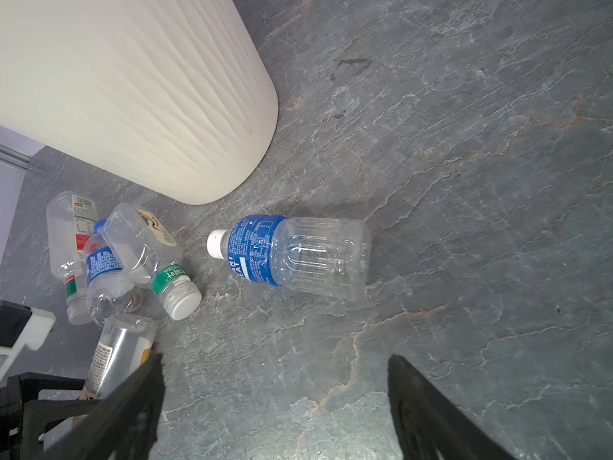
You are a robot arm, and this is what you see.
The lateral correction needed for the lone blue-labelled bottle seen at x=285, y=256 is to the right.
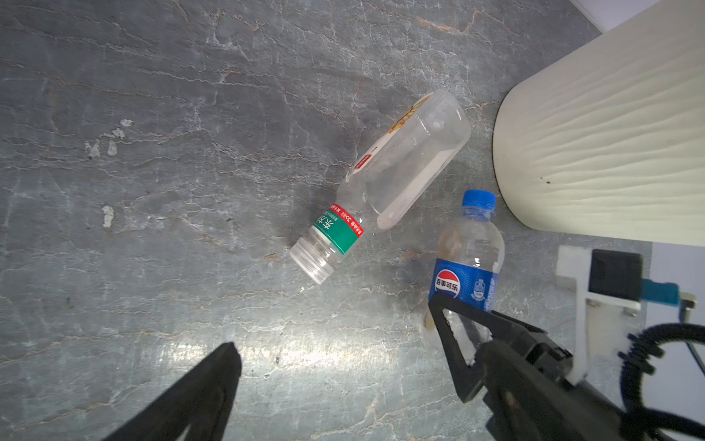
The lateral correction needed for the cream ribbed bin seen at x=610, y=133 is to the right.
